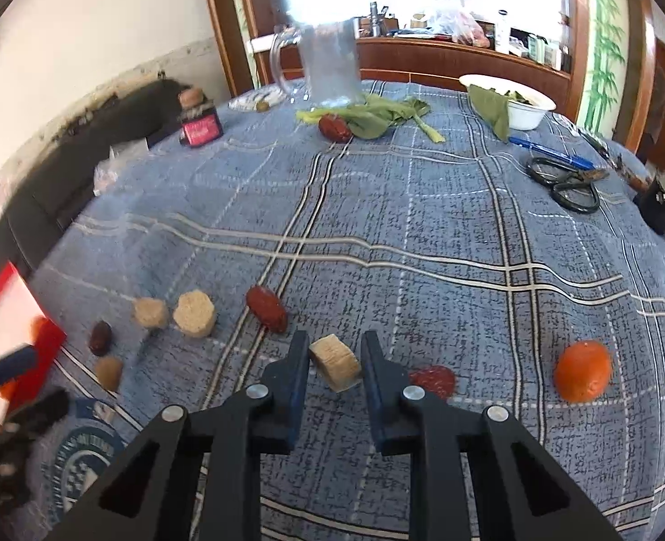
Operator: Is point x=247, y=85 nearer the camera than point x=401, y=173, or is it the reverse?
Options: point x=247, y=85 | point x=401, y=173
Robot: point x=401, y=173
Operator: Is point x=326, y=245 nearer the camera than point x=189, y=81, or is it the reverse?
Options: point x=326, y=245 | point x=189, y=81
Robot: point x=326, y=245
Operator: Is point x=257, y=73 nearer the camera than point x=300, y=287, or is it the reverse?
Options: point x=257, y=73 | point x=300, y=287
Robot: point x=300, y=287
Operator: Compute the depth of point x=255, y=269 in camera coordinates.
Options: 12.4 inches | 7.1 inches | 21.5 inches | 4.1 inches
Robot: 7.1 inches
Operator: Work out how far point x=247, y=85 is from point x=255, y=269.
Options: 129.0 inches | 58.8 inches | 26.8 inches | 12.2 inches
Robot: 58.8 inches
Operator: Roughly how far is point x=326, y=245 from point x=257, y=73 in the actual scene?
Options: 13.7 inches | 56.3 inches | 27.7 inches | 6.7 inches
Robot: 56.3 inches
